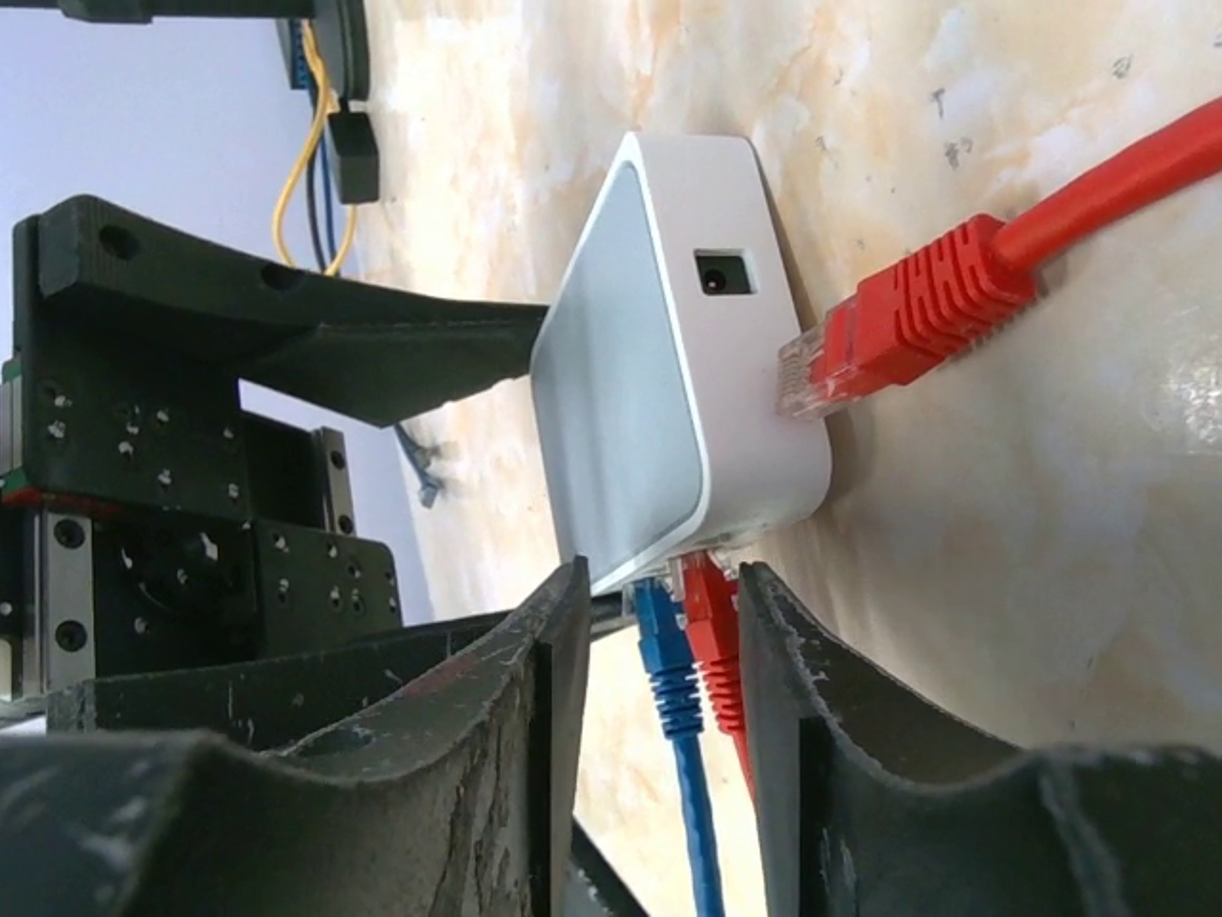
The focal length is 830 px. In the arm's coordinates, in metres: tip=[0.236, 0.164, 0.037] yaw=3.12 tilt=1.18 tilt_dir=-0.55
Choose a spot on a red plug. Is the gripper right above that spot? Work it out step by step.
Red plug: at (919, 314)
Where the gripper would land: (799, 546)
Gap right in the picture ≈ 0.039 m
Gap up in the picture ≈ 0.054 m
Picture right, in the arm's axes = (cos(yaw), sin(yaw)) = (cos(3.12), sin(3.12)) = (-1.000, 0.022)
Picture up, in the arm's axes = (-sin(yaw), cos(yaw)) = (-0.022, -1.000)
Move = gap right × picture right + gap up × picture up = 0.039 × (-1.000, 0.022) + 0.054 × (-0.022, -1.000) = (-0.040, -0.053) m
Goal = tip + move = (0.236, 0.164) + (-0.040, -0.053) = (0.196, 0.111) m
Distance to move = √((-0.040)² + (-0.053)²) = 0.066 m
Lined up (within 0.02 m)? 0.066 ≥ 0.02, so no
